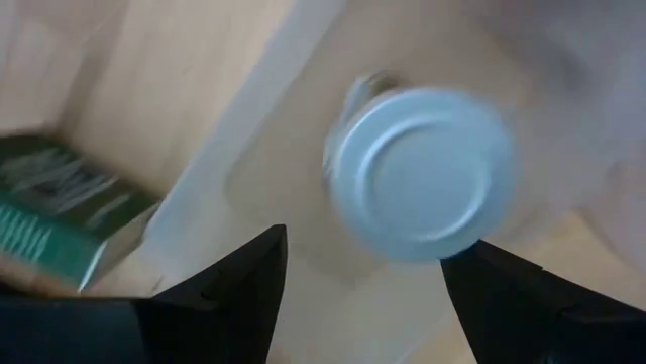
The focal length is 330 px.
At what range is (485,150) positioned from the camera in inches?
3.05

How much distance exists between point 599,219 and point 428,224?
0.179 metres

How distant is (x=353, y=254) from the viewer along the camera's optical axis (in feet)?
0.681

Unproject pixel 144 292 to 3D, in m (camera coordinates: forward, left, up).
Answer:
(0.220, 0.123, -0.073)

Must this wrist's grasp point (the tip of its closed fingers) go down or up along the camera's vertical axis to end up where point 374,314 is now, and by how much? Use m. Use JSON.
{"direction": "down", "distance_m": 0.069}

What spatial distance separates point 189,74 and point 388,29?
10.8 cm

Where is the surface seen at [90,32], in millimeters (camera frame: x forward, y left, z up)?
(171, 125, 80)

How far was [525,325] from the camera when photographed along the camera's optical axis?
0.216ft

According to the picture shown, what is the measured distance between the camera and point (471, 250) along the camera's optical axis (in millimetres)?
87

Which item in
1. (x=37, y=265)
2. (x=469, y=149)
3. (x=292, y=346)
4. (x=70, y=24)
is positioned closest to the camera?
(x=469, y=149)

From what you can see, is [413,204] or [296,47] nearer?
[413,204]

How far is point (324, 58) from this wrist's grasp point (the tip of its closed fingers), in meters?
0.107

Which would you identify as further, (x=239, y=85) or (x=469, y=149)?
(x=239, y=85)

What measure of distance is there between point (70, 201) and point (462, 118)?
17.9 centimetres

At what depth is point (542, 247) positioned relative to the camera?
7.99 inches

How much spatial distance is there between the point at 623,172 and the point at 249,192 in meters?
0.216

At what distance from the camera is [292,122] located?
183mm

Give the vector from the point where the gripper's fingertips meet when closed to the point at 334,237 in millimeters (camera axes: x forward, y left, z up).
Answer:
(94, 5, -13)

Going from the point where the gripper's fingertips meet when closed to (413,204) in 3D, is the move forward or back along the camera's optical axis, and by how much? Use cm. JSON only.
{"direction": "back", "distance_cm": 2.9}

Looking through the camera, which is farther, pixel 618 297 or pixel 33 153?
pixel 618 297

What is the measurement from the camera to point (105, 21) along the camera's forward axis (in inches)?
6.66

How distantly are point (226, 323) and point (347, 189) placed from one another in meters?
0.039

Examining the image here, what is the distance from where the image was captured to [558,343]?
57 millimetres

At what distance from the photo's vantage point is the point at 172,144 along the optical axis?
0.188 metres

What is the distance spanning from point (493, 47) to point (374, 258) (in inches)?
5.37

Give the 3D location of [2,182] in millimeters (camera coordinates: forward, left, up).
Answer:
(147, 147, 1)

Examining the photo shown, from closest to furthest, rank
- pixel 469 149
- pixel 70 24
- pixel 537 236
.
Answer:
1. pixel 469 149
2. pixel 70 24
3. pixel 537 236
